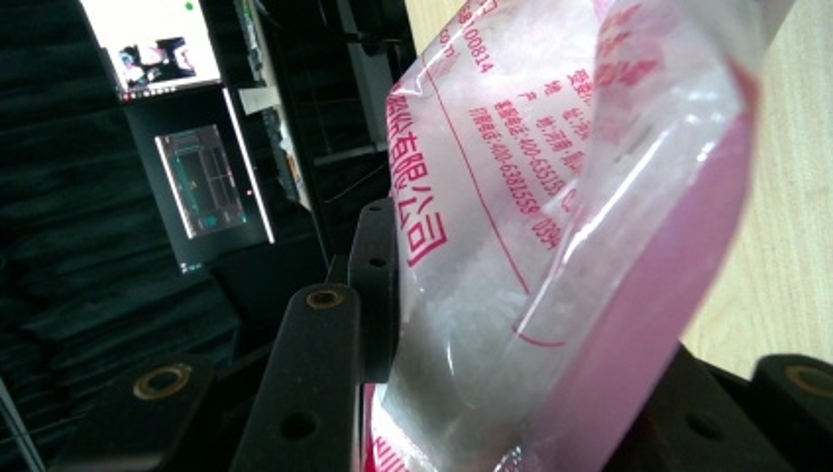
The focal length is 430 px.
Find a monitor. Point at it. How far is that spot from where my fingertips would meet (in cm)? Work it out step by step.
Where the fingertips would meet: at (435, 217), depth ≈ 10.8 cm
Monitor: at (148, 32), depth ≈ 156.5 cm
Forward = object depth − fingertip depth = 156.5 − 10.8 = 145.7 cm
Right of the fingertips ≈ -99.7 cm
Down from the fingertips ≈ -75.0 cm
Straight-line distance = √(forward² + right² + down²) = √(145.7² + (-99.7)² + (-75.0)²) = 191.8 cm
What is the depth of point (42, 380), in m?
2.06
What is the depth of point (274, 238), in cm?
187.1
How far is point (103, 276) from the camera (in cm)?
207.5
